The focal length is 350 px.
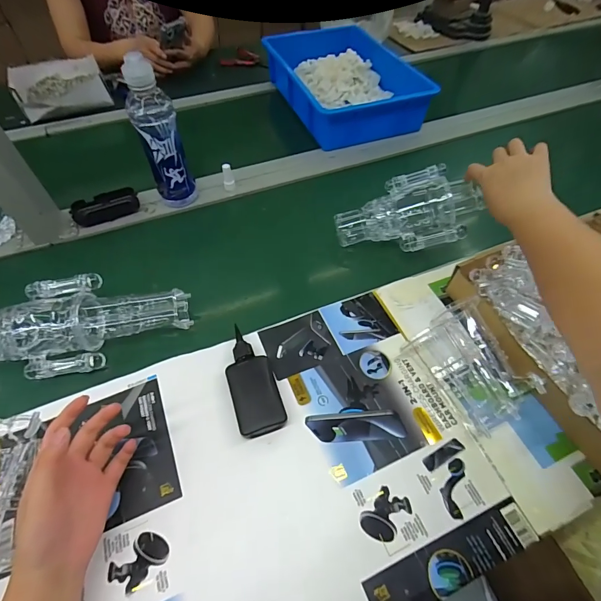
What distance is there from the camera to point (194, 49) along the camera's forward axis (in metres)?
0.968

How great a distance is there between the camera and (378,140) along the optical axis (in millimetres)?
783

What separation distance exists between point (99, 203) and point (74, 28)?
750mm

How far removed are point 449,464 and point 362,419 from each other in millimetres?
104

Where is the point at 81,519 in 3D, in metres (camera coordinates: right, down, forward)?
(-0.194, 0.194, 0.310)

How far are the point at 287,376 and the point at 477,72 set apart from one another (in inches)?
57.76

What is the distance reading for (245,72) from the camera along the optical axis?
1.017 metres

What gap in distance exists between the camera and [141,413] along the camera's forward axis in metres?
0.417

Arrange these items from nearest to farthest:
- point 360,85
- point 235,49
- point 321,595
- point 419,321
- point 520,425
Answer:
point 321,595, point 520,425, point 419,321, point 360,85, point 235,49

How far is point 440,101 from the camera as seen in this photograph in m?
1.435

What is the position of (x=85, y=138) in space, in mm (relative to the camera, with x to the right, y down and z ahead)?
(-610, -459, 994)

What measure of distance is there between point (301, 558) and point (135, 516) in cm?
17.4

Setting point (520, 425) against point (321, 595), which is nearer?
point (321, 595)

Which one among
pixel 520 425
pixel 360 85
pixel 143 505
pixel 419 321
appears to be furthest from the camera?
pixel 360 85

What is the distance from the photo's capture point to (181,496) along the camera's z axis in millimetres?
370

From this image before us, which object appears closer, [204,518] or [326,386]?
[204,518]

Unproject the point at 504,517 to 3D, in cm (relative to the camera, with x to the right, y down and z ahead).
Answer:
(21.2, 22.5, 36.5)

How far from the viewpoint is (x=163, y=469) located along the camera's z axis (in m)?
0.384

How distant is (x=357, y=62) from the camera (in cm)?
87.9

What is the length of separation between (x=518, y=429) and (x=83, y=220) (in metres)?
0.731

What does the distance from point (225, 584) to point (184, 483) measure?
0.100 meters

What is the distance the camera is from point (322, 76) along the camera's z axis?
855mm

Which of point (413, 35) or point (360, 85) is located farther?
point (413, 35)
